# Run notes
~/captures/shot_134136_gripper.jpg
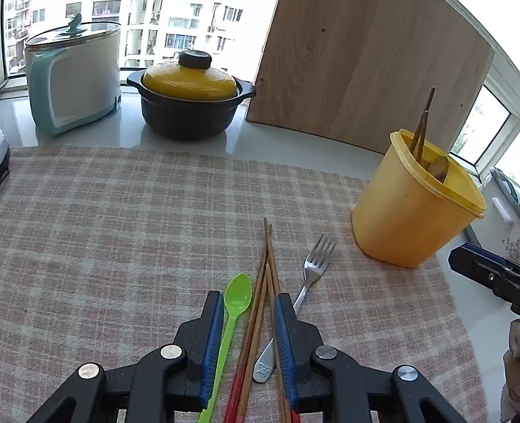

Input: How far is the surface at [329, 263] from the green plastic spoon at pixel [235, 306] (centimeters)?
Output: 12.9
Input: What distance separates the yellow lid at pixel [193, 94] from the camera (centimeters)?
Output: 33.7
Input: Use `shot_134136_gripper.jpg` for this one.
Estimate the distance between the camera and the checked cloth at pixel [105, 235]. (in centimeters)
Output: 24.5
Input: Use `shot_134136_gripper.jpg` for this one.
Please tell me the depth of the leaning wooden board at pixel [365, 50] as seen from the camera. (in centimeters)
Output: 41.7
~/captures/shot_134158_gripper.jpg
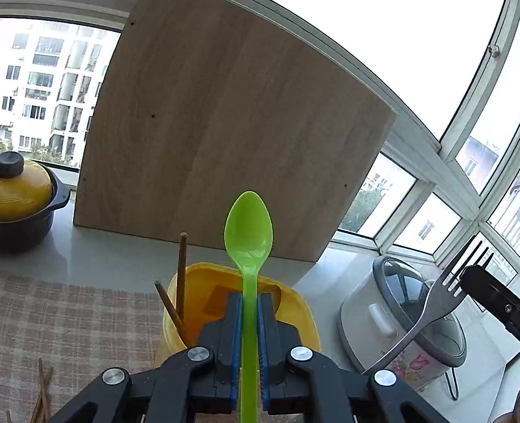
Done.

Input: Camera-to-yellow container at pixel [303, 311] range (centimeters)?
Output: 27.1
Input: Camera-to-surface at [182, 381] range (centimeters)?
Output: 6.1
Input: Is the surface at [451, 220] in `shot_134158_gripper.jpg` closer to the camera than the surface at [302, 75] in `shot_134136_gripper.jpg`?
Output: No
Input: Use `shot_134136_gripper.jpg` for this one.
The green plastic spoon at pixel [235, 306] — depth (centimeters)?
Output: 23.3
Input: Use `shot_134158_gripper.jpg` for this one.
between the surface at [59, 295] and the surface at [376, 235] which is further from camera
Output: surface at [376, 235]
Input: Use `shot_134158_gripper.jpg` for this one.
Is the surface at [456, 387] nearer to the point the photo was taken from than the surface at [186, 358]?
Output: No
